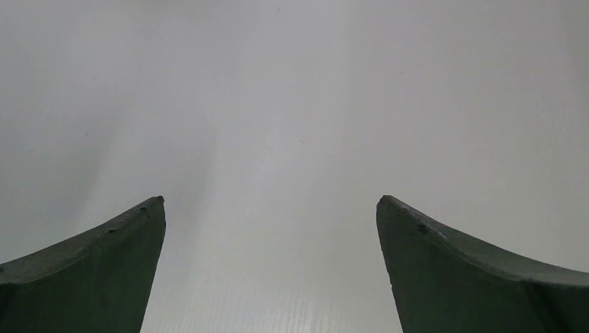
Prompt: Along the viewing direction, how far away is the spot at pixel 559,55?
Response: 20.1 in

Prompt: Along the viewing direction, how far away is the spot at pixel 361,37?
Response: 15.4 in

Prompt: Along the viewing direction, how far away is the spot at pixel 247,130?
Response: 12.2 in

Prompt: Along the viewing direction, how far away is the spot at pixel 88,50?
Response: 11.1 in

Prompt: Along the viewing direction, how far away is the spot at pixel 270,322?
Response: 10.5 in

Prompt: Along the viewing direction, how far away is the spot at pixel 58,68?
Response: 10.6 in

